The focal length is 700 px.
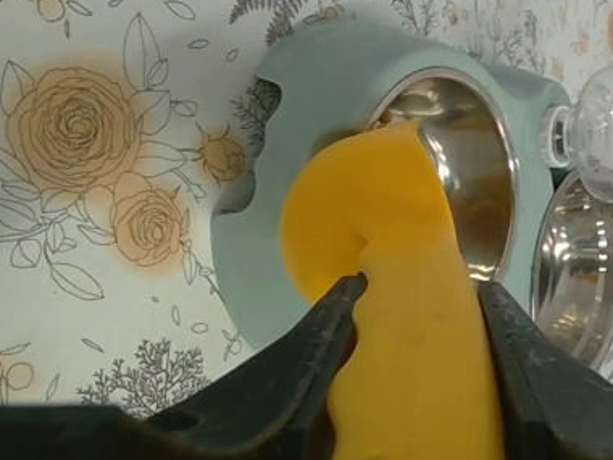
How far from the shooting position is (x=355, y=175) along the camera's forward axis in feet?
0.594

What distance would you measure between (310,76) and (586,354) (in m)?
0.271

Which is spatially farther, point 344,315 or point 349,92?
point 349,92

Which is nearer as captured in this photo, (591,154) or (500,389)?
(500,389)

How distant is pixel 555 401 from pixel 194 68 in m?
0.211

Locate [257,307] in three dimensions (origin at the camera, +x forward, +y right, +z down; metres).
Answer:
(0.276, -0.018, 0.030)

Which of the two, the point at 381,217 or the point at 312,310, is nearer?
the point at 312,310

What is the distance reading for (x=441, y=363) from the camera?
9.7 centimetres

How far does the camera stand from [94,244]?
0.798 feet

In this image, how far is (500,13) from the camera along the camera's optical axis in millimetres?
403

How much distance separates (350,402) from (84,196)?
6.76 inches

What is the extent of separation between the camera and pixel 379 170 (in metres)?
0.179

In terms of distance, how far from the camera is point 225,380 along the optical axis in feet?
0.309

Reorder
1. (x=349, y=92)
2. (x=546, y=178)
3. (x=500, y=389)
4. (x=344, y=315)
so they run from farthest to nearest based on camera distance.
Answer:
1. (x=546, y=178)
2. (x=349, y=92)
3. (x=344, y=315)
4. (x=500, y=389)

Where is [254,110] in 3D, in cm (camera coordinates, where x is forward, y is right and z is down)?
(28.2, -2.0, -4.8)

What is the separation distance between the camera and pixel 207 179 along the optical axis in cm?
27.1

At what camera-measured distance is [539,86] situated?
0.344 m

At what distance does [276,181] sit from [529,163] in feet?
0.485

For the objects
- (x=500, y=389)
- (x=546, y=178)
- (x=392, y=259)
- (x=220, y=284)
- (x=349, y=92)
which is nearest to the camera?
(x=500, y=389)

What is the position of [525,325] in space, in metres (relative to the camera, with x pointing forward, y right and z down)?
(0.109, 0.035, 0.016)

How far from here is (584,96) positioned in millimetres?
339

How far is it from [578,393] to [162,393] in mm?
208

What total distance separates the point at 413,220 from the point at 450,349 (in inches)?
2.75
